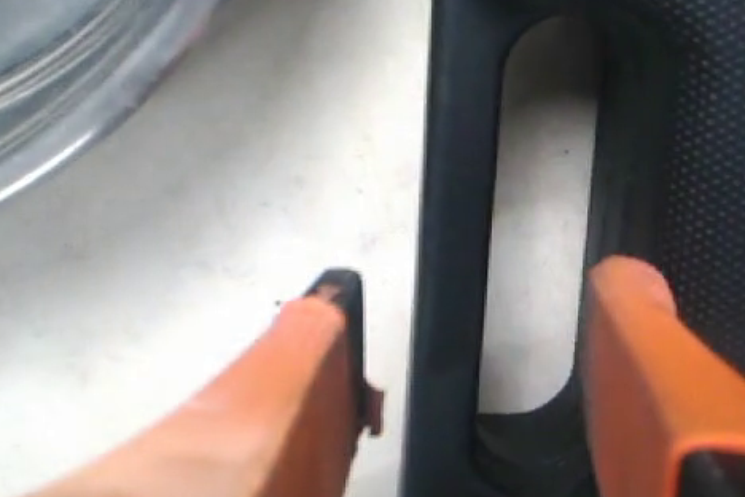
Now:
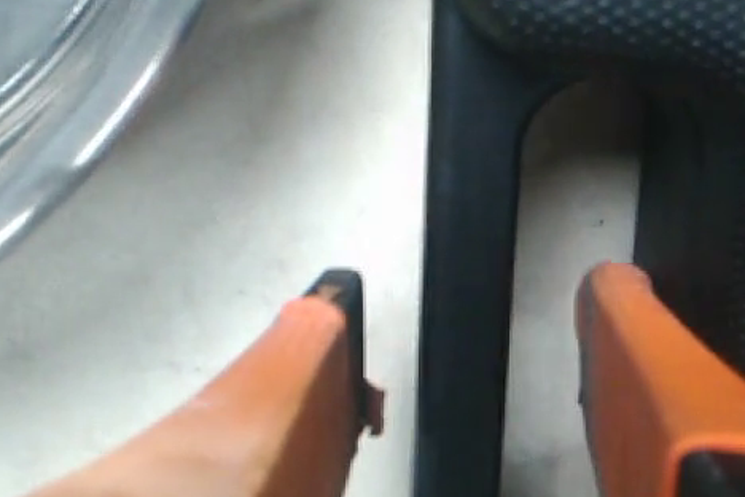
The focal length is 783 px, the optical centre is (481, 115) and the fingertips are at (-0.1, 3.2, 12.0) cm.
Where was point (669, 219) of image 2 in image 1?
[618, 133]
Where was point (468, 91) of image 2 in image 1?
[462, 27]
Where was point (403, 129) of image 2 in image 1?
[403, 68]
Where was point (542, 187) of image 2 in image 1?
[518, 116]
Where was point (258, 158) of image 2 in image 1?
[281, 92]
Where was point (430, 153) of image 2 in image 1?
[430, 84]
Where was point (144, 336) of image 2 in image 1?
[180, 239]
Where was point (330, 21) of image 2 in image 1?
out of view
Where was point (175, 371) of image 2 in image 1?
[208, 269]
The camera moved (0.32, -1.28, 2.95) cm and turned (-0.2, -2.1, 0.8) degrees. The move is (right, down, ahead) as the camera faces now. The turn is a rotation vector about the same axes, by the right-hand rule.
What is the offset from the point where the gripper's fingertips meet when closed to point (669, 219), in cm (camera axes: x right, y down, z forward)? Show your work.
Same point in image 1: (618, 133)
Lens distortion: small
With the camera's turn undone = (618, 133) rotated by (0.2, 2.1, -0.8) degrees = (648, 128)
Parallax in y = 128 - 219 = -91 px
Pixels from centre = 128 - 115 = 13 px
Depth = (focal length · move down - pixels from centre · move ahead) / parallax = (783 · (-1.28) - 13 · 2.95) / (-91) = (-1002.24 - 38.35) / (-91) = -1040.59 / (-91) = 11.4 cm
Right of the camera = (x - centre x) · depth / focal length = (669 - 481) · 11.4 / 783 = 2.7 cm
Down from the camera = (y - centre y) · depth / focal length = (219 - 115) · 11.4 / 783 = 1.5 cm
From the fingertips = (right, down, depth) - fingertips = (2.7, 1.5, 11.4) - (-0.1, 3.2, 12.0) = (2.8, -1.7, -0.6) cm
Would the fingertips close on that exact spot? no
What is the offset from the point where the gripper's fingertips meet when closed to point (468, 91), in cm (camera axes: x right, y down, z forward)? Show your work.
Same point in image 1: (462, 27)
Lens distortion: small
With the camera's turn undone = (462, 27) rotated by (0.2, 2.1, -0.8) degrees = (489, 24)
Parallax in y = 24 - 91 = -67 px
Pixels from centre = 24 - 115 = -91 px
Depth = (focal length · move down - pixels from centre · move ahead) / parallax = (783 · (-1.28) - (-91) · 2.95) / (-67) = (-1002.24 - (-268.45)) / (-67) = -733.79 / (-67) = 11.0 cm
Right of the camera = (x - centre x) · depth / focal length = (468 - 481) · 11.0 / 783 = -0.2 cm
Down from the camera = (y - centre y) · depth / focal length = (91 - 115) · 11.0 / 783 = -0.3 cm
From the fingertips = (right, down, depth) - fingertips = (-0.2, -0.3, 11.0) - (-0.1, 3.2, 12.0) = (-0.1, -3.5, -1.0) cm
Would the fingertips close on that exact spot? no
